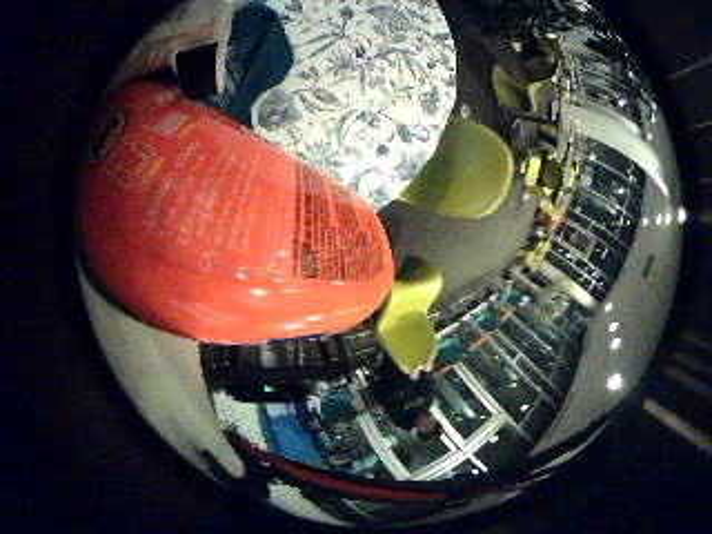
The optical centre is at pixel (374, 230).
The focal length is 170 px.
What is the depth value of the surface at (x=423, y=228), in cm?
148.9 cm
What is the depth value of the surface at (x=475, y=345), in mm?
2137 mm
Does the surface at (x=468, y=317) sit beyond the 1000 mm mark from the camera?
yes
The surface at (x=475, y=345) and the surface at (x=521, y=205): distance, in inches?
101.6 in
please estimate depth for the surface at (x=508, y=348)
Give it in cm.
234.9 cm
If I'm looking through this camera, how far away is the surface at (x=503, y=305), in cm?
282.8 cm
